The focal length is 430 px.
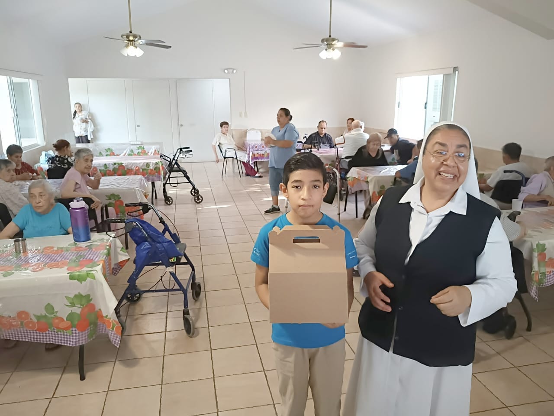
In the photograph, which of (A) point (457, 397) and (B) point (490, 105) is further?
(B) point (490, 105)

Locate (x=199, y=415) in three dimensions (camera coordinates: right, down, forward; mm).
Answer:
(-376, 1010, 2076)

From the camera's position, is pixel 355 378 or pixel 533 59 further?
pixel 533 59

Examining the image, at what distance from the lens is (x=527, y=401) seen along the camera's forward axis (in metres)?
2.16

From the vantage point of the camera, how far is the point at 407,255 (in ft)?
4.31

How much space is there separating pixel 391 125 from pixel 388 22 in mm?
1999

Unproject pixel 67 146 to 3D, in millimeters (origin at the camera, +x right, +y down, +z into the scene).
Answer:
(-2616, -771, 5332)

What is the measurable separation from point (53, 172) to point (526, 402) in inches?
201

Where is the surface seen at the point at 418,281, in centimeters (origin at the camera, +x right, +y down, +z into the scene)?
(43, 22, 131)

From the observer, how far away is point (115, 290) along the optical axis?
3.43 meters

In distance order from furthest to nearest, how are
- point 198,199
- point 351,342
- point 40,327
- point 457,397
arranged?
point 198,199 > point 351,342 > point 40,327 > point 457,397

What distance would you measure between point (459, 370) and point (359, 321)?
35cm

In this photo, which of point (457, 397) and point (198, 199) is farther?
point (198, 199)

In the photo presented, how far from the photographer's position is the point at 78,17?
6891mm

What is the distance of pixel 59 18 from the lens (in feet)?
21.3

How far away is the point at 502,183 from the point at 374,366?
3.23 m

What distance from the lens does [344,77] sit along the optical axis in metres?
9.80

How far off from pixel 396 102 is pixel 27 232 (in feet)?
23.0

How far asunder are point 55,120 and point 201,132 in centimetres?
333

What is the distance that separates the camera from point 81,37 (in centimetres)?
835

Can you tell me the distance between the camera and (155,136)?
32.6 ft

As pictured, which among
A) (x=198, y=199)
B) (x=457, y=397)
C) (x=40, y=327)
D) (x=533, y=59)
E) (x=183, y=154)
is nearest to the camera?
(x=457, y=397)

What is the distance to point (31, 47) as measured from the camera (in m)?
6.56
